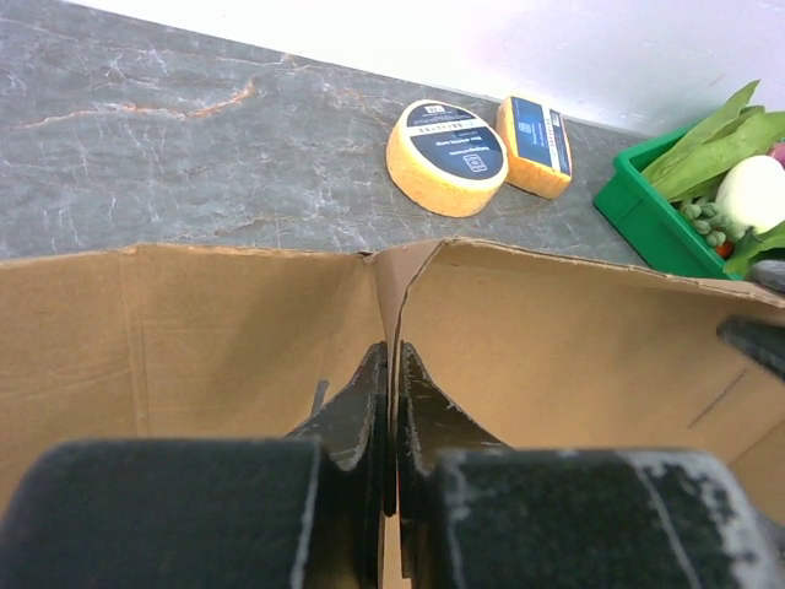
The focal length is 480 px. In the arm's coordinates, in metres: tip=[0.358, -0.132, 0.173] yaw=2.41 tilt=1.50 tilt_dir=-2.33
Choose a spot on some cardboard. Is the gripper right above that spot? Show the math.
Cardboard: at (142, 340)
Going straight down, the gripper lands at: (301, 486)
Error right in the image ≈ -0.075 m
Error up in the image ≈ 0.005 m
Image right, in the arm's axes = (cos(yaw), sin(yaw)) = (cos(2.41), sin(2.41)) = (-0.744, 0.668)
Image up, in the arm's axes = (-sin(yaw), cos(yaw)) = (-0.668, -0.744)
Move = error right × image right + error up × image up = -0.075 × (-0.744, 0.668) + 0.005 × (-0.668, -0.744) = (0.052, -0.054) m
New position = tip + move = (0.358, -0.132) + (0.052, -0.054) = (0.410, -0.186) m
Distance to move = √(0.052² + (-0.054)²) = 0.075 m
Lined up (within 0.02 m)? 0.075 ≥ 0.02, so no
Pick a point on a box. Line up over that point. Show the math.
Box: at (664, 238)
Going straight down, the gripper lands at: (301, 486)
Error right in the image ≈ 0.316 m
Error up in the image ≈ 0.242 m
Image right, in the arm's axes = (cos(yaw), sin(yaw)) = (cos(2.41), sin(2.41)) = (-0.744, 0.668)
Image up, in the arm's axes = (-sin(yaw), cos(yaw)) = (-0.668, -0.744)
Move = error right × image right + error up × image up = 0.316 × (-0.744, 0.668) + 0.242 × (-0.668, -0.744) = (-0.397, 0.031) m
New position = tip + move = (0.358, -0.132) + (-0.397, 0.031) = (-0.039, -0.101) m
Distance to move = √((-0.397)² + 0.031²) = 0.398 m
Lined up to begin with (within 0.02 m)? 0.398 ≥ 0.02, so no
